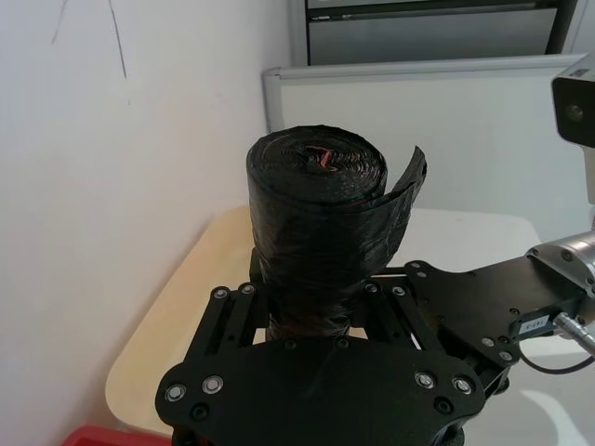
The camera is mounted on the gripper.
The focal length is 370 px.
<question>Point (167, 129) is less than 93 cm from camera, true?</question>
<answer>Yes.</answer>
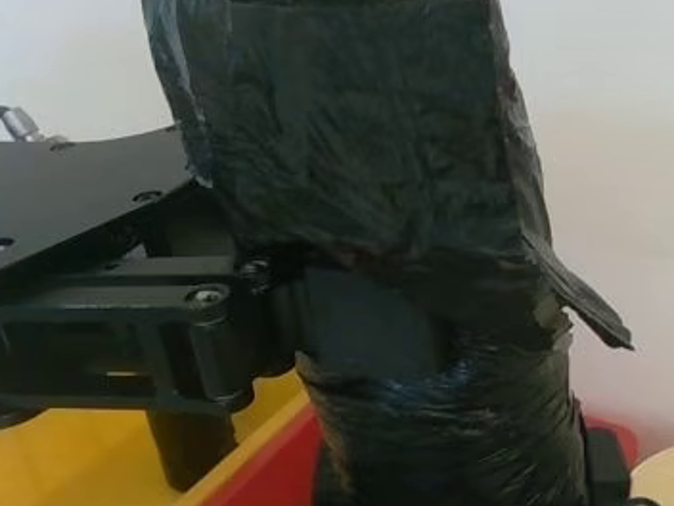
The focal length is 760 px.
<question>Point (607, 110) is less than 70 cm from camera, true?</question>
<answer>Yes.</answer>
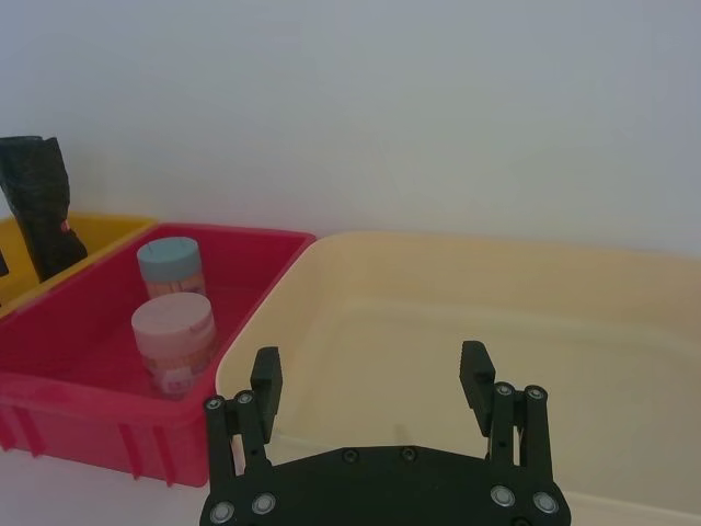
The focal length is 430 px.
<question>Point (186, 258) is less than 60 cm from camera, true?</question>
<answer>Yes.</answer>
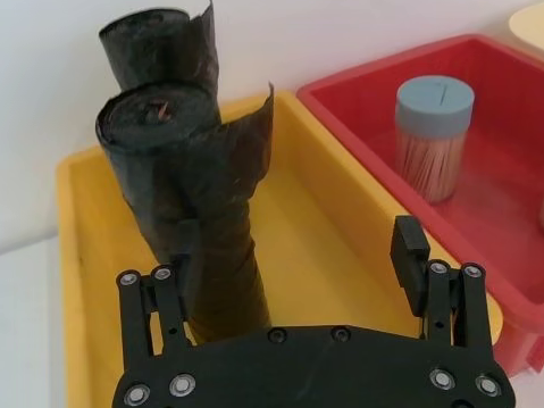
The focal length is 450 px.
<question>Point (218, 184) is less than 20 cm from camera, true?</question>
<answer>Yes.</answer>
